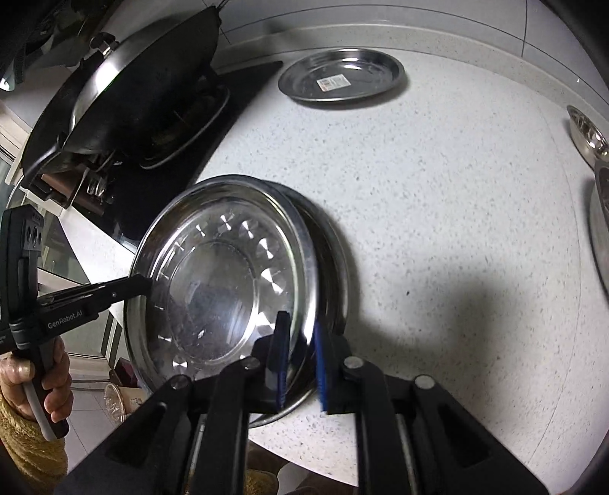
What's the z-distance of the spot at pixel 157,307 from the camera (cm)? Along the camera's viewing axis, the spot at pixel 157,307 is 16.5 cm out.
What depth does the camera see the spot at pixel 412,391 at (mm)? Measured from the camera, the spot at pixel 412,391 is 63 mm away.
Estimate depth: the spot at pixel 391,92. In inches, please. The range from the camera to the spot at pixel 391,92 is 8.3 in.
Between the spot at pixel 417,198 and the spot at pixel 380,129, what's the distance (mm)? The spot at pixel 417,198 and the spot at pixel 380,129 sit about 86 mm from each other.
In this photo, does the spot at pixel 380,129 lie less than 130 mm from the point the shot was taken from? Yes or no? No
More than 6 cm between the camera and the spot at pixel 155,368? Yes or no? Yes
